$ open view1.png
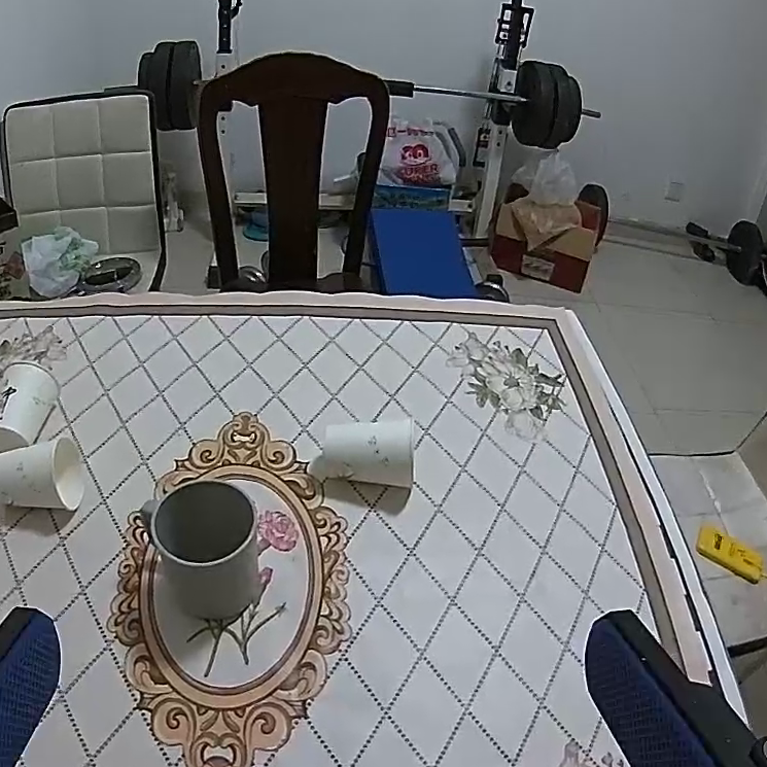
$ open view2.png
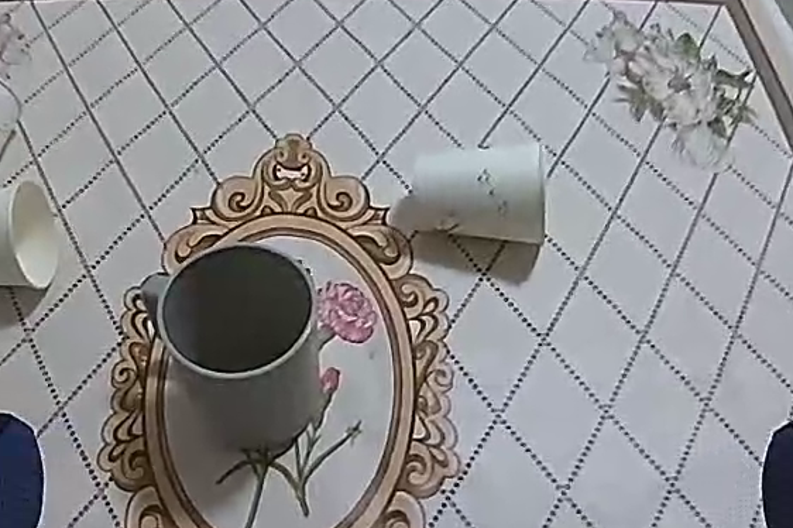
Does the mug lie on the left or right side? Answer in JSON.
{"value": "left"}
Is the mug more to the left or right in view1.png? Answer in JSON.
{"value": "left"}
